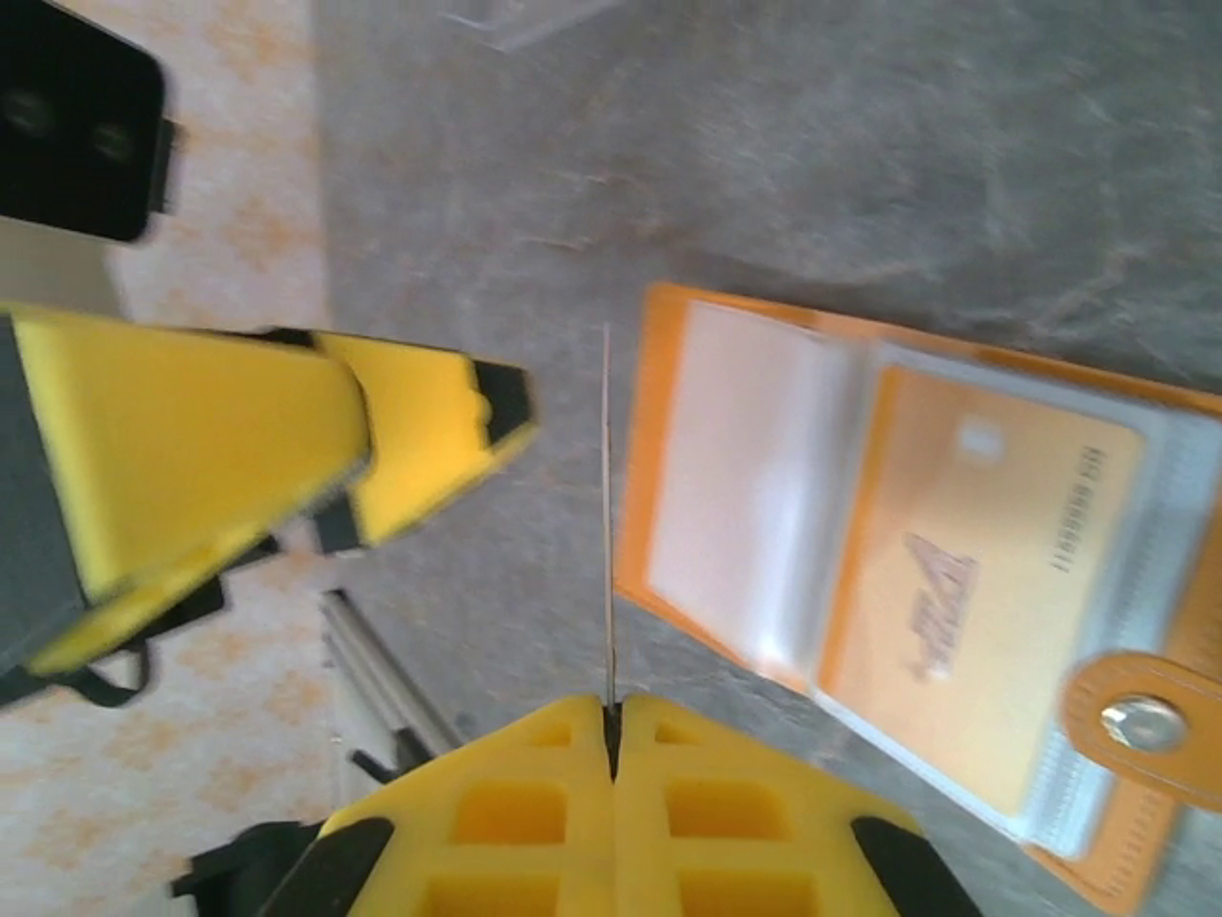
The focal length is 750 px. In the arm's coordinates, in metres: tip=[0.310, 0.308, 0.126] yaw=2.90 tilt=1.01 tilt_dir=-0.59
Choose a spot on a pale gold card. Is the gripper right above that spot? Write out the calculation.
Pale gold card: at (995, 495)
Going straight down, the gripper lands at: (1024, 585)
Gap right in the picture: about -0.006 m
Gap up in the picture: about 0.017 m
Picture right, in the arm's axes = (cos(yaw), sin(yaw)) = (cos(2.90), sin(2.90)) = (-0.971, 0.239)
Picture up, in the arm's axes = (-sin(yaw), cos(yaw)) = (-0.239, -0.971)
Move = gap right * picture right + gap up * picture up = -0.006 * (-0.971, 0.239) + 0.017 * (-0.239, -0.971) = (0.002, -0.018) m
New position = tip + move = (0.310, 0.308) + (0.002, -0.018) = (0.312, 0.290) m
Length of the move = sqrt(0.002^2 + (-0.018)^2) = 0.018 m
Lined up (within 0.02 m)? 0.018 < 0.02, so yes
